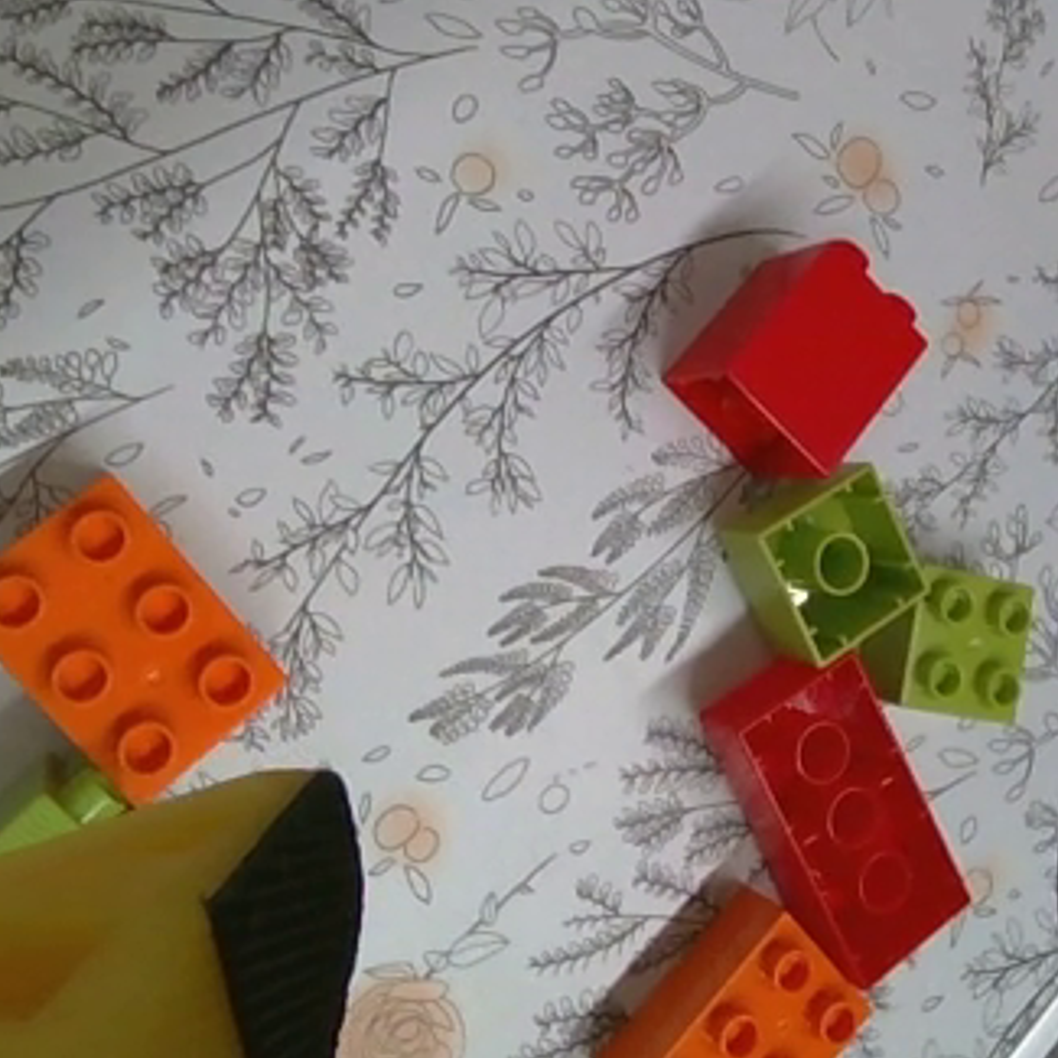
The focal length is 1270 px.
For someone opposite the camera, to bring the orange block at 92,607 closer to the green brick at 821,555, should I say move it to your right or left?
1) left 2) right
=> 1) left
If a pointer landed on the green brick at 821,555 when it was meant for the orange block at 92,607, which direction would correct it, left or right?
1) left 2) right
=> 1) left
